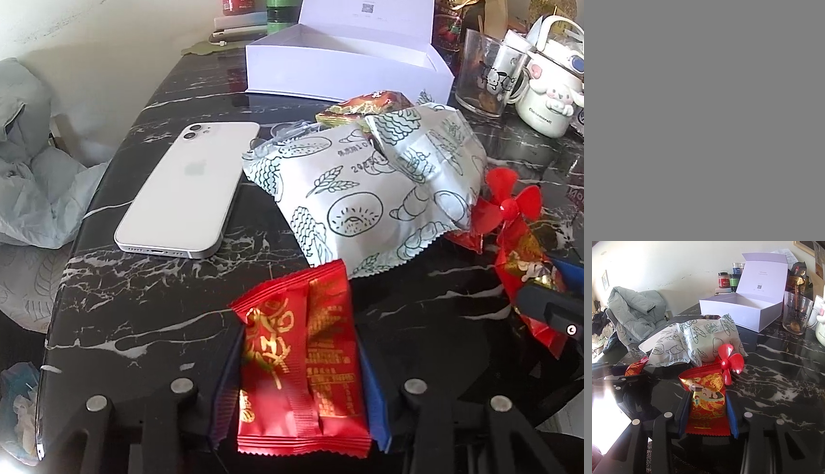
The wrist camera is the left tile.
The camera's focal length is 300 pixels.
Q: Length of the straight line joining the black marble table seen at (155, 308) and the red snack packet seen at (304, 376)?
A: 8.8 cm.
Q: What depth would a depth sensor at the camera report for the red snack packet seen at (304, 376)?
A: 8.8 cm.
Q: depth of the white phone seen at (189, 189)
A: 18.5 cm.
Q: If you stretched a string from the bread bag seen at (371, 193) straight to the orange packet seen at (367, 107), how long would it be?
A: 9.2 cm.
